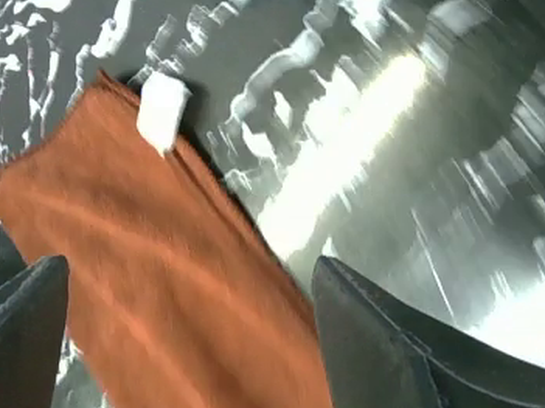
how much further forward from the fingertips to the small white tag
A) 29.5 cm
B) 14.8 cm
B)
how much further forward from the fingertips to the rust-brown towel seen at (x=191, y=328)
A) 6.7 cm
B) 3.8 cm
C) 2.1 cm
A)
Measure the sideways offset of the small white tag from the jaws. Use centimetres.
1.3 cm left
